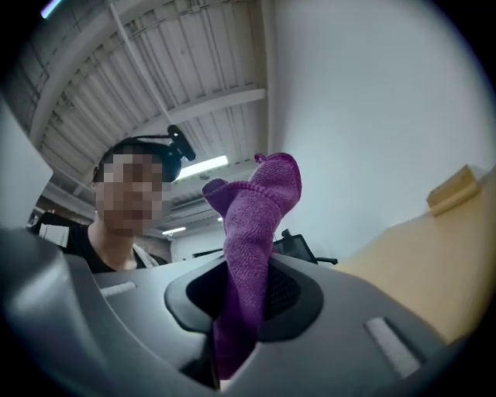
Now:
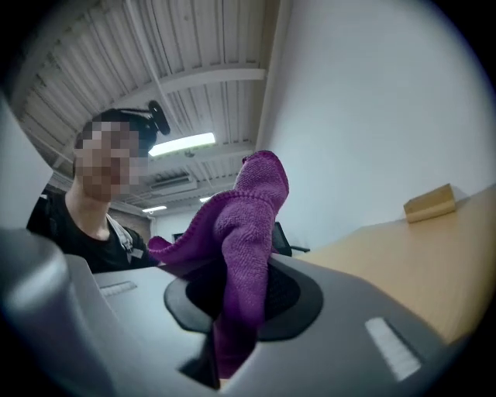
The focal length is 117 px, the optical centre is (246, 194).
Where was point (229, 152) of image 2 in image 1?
[241, 171]
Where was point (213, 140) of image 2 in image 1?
[226, 162]
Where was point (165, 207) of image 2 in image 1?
[184, 228]
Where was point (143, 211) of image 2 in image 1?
[163, 233]
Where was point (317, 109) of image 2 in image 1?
[322, 118]
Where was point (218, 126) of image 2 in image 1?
[228, 148]
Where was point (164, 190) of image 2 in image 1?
[183, 212]
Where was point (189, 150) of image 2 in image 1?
[204, 174]
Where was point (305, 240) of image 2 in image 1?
[331, 250]
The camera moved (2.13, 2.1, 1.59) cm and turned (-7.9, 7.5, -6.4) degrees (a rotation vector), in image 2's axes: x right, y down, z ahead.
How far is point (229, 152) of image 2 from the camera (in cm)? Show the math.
Match in image 1: (241, 171)
Lens distortion: small
Without the rotation = (241, 171) rotated by (7.9, -7.5, 6.4) degrees = (229, 152)
Parallax in x = 229 - 229 = 0 px, too small to triangulate
Depth ≈ 248.1 cm
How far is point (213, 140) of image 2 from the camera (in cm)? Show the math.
Match in image 1: (226, 162)
Lens distortion: small
Without the rotation = (226, 162) rotated by (7.9, -7.5, 6.4) degrees = (213, 139)
Parallax in y = 139 - 140 = -1 px, too small to triangulate
Depth ≈ 169.2 cm
